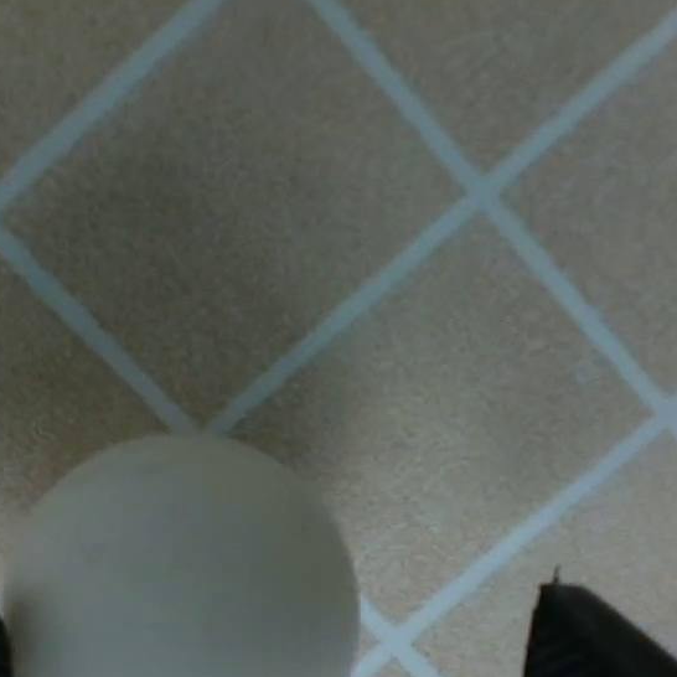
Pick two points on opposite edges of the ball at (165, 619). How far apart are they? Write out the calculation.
True size ≈ 3.6 cm
Opposite edges: (12, 649), (355, 584)
Size in the image = √((355 - 12)² + (649 - 584)²) = 349 px
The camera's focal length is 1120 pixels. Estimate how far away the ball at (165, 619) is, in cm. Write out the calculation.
Depth = focal length × true size / size in the image = 1120 × 3.6 / 349 = 11.6 cm
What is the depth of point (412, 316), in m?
0.140
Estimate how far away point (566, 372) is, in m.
0.143
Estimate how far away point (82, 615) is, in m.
0.110
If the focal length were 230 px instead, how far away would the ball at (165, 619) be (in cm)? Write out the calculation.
Depth = focal length × true size / size in the image = 230 × 3.6 / 349 = 2.4 cm
